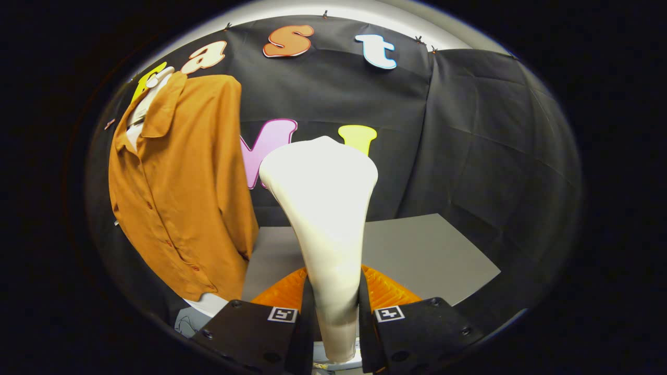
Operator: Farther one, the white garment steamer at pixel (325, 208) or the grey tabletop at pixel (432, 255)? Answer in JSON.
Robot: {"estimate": "grey tabletop"}
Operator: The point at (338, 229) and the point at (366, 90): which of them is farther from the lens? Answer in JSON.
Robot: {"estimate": "point at (366, 90)"}
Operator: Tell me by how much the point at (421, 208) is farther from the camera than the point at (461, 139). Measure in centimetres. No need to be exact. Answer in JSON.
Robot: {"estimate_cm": 27}
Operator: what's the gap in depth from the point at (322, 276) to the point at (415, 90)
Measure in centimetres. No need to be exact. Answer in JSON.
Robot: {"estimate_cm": 55}
